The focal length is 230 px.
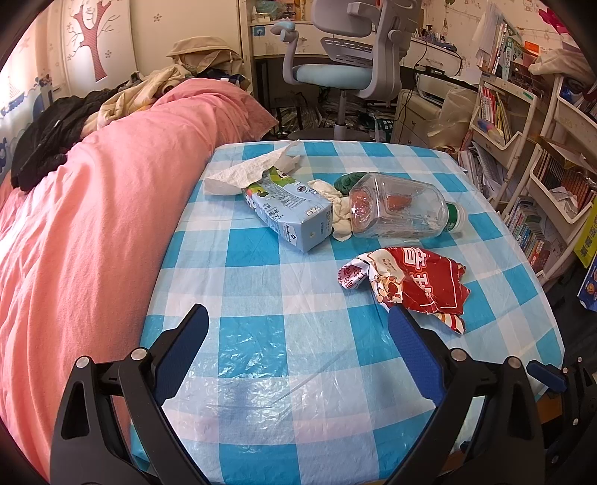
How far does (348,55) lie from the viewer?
1.777 ft

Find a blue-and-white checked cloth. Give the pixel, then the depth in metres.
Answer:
(254, 284), 0.214 metres

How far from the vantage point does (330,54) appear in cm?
54.3

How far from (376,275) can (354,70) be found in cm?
68.5

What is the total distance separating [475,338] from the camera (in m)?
0.162

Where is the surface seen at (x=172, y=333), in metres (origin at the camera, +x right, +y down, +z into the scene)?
(-0.052, 0.038, 0.081)

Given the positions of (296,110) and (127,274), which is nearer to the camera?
(127,274)

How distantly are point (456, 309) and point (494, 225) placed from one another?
0.643ft

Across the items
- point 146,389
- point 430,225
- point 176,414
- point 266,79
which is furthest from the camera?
point 266,79

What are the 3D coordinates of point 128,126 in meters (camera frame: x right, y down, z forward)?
(-0.419, -0.291, 0.403)

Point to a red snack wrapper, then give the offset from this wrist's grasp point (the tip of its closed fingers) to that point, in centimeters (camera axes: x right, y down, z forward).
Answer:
(414, 284), offset (10.4, 0.1, 5.2)

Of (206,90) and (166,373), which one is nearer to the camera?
(166,373)

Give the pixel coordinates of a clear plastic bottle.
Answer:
(399, 211)

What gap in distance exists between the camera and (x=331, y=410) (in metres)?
0.136

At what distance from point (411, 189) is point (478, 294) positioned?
0.472 ft

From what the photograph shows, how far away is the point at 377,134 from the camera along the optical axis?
1370 mm

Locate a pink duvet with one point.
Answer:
[93,224]

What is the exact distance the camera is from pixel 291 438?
0.394 ft

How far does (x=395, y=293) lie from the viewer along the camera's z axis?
0.166 metres

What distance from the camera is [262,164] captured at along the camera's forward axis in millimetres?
278

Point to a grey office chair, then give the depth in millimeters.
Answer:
(347, 56), 544 millimeters

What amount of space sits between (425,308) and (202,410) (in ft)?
0.649

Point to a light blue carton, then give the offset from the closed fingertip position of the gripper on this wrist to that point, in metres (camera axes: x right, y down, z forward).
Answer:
(291,211), offset (-0.005, -0.066, 0.093)
